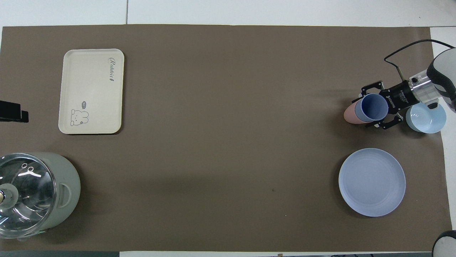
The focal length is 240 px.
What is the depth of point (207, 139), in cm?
85.6
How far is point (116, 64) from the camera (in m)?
0.880
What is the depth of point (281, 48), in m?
0.891
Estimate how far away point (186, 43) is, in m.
0.894
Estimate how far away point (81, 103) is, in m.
0.866
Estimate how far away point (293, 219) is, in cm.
82.0
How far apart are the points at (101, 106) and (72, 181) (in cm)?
26.5
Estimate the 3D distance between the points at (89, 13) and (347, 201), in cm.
113.7
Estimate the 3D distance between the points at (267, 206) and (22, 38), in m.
1.078
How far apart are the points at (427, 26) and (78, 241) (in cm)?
144.6
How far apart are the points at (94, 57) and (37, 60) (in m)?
0.211
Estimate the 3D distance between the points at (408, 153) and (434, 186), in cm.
14.0
